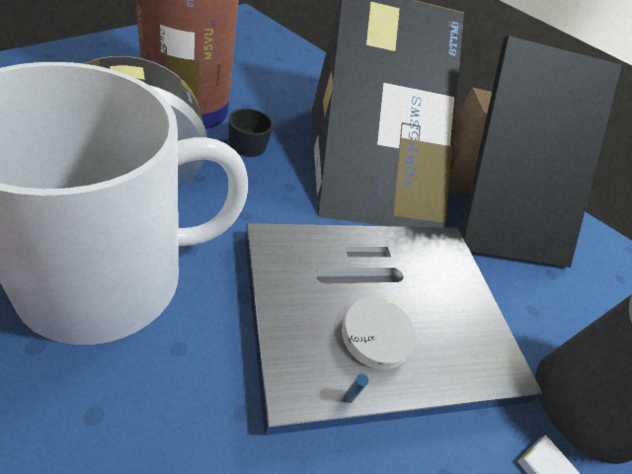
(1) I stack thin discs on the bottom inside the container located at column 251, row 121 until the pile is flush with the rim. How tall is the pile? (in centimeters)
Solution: 2 centimetres
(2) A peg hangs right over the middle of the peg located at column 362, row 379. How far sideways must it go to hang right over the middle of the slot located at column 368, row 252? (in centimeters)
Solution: 10 centimetres
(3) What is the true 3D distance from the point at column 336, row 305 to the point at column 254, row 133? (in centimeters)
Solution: 15 centimetres
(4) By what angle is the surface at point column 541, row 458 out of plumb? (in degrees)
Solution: 90 deg
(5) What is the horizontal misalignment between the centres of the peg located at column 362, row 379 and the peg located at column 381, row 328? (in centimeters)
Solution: 4 centimetres
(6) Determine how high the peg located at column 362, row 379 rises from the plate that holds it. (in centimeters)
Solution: 2 centimetres
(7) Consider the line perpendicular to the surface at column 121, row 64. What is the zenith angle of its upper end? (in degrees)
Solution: 4 deg
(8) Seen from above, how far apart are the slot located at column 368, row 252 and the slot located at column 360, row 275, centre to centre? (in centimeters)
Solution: 2 centimetres
